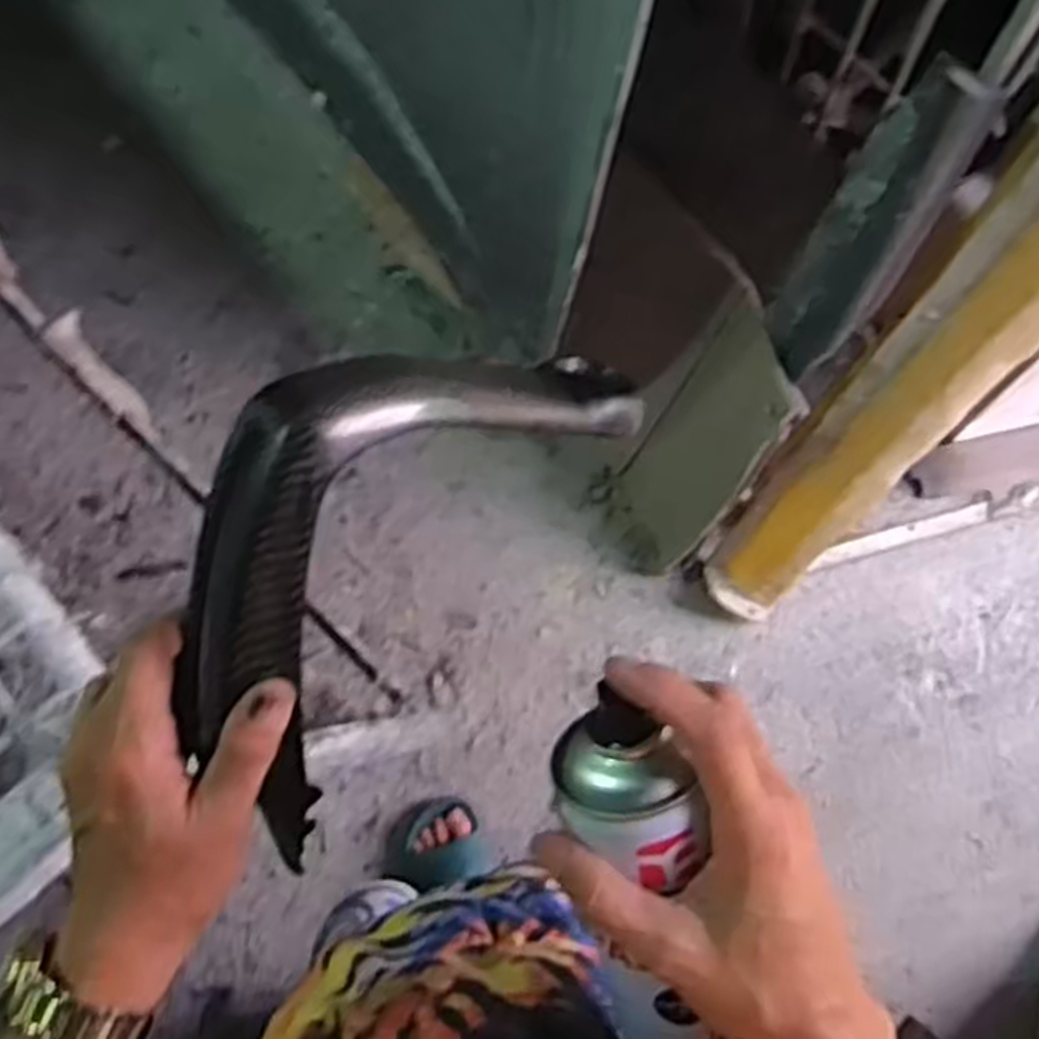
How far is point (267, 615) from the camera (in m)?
0.372
